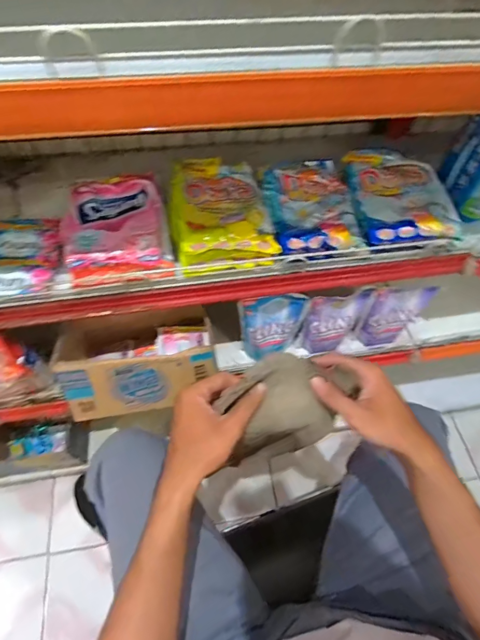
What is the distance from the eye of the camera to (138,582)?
341mm

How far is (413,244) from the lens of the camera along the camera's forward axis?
0.599m

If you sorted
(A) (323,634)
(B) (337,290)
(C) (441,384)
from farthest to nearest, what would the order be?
1. (C) (441,384)
2. (B) (337,290)
3. (A) (323,634)

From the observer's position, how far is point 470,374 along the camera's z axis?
4.855 feet

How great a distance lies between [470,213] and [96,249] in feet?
2.039

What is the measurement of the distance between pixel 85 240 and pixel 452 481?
0.548m

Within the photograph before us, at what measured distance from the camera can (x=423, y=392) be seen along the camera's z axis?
1553 millimetres

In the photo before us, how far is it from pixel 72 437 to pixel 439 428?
2.689 feet

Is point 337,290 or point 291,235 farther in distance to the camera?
point 337,290

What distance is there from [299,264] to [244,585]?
0.454 m

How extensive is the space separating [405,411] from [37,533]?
1.011 m

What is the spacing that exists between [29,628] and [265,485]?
0.648m

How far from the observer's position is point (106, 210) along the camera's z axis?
1.971ft

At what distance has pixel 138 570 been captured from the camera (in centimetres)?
34.5

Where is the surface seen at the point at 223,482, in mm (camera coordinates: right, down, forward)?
(-45, 447, 1034)

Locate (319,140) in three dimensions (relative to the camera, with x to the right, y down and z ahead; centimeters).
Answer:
(16.5, -37.3, 77.9)

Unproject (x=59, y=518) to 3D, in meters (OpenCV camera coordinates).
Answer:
(-0.476, 0.522, 0.989)

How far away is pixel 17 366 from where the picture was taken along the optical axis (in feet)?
1.991

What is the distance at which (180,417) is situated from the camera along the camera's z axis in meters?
0.394

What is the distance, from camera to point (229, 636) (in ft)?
1.449

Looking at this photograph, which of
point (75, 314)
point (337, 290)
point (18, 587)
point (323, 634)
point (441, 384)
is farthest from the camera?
point (441, 384)

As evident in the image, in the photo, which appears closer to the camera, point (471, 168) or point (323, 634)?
point (323, 634)
